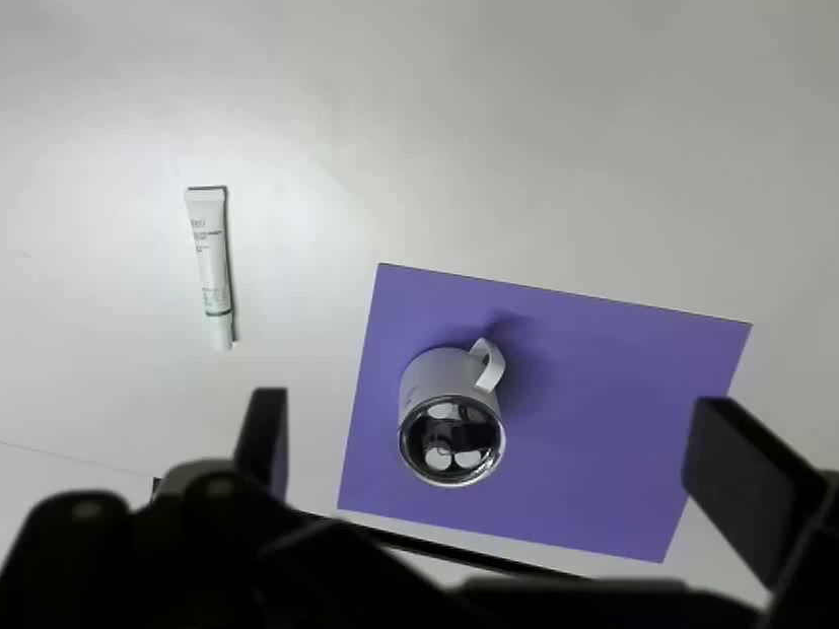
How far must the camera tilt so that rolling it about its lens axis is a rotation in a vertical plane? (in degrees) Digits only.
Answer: 69
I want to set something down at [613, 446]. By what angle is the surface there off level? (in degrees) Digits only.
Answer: 1
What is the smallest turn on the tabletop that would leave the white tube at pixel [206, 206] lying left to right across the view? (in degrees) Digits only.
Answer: 89
